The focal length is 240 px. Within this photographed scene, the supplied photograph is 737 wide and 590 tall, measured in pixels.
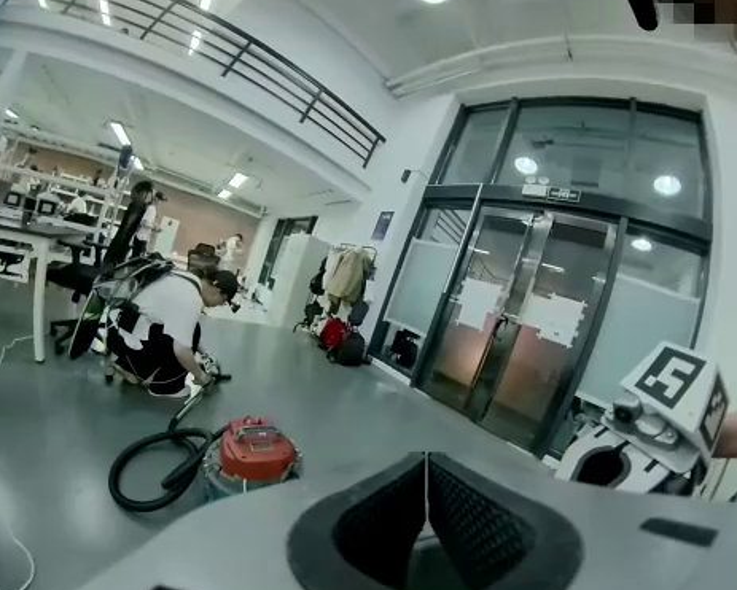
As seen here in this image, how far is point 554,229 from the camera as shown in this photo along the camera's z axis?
6.632 feet

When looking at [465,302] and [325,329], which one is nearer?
[465,302]

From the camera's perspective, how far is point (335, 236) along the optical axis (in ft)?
14.75

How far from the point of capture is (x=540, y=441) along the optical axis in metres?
1.61

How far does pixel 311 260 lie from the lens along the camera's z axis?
4168mm

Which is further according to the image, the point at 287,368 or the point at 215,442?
the point at 287,368

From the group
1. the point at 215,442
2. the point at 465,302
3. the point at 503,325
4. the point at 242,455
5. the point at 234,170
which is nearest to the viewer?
the point at 242,455

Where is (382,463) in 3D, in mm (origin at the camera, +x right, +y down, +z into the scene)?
(48, 1034, 1268)

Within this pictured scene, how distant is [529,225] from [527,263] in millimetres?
451

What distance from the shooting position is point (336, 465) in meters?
1.17

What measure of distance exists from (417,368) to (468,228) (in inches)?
72.26

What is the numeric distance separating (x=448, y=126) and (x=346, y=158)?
5.450 feet

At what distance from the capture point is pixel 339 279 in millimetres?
3121

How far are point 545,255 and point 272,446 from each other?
266.7 centimetres

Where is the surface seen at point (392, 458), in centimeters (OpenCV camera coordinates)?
(11.4, 104.8, 132.5)

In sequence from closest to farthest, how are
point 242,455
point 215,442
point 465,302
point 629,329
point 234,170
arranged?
point 242,455 < point 215,442 < point 629,329 < point 465,302 < point 234,170

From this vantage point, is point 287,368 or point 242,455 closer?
point 242,455

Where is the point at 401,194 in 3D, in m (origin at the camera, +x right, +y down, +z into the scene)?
(0.440, -1.459, 3.405)

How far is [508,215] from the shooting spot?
2.44 metres

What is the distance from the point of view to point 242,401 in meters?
1.53

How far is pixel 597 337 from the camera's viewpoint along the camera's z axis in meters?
1.49

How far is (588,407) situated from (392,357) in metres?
2.46

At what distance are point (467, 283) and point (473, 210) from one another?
0.93m
